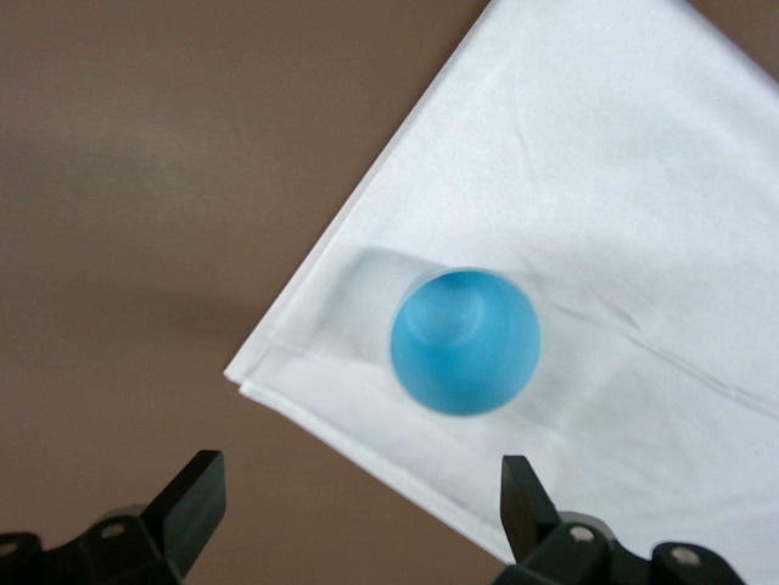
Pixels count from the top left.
[request] What's the horizontal offset of the blue cup located at (465, 344) from the tool tip in this view?
(A) 0.057 m right
(B) 0.057 m left
[reply] A
[request] Looking at this wrist-camera photo, should the end effector go up or down to be pointed right at the blue cup located at (465, 344)?
(A) up
(B) down
[reply] A
[request] Along the approach direction, how far is the blue cup located at (465, 344) past the fingertips?
(A) 0.498 m
(B) 0.149 m
(C) 0.333 m
(D) 0.222 m
[reply] B
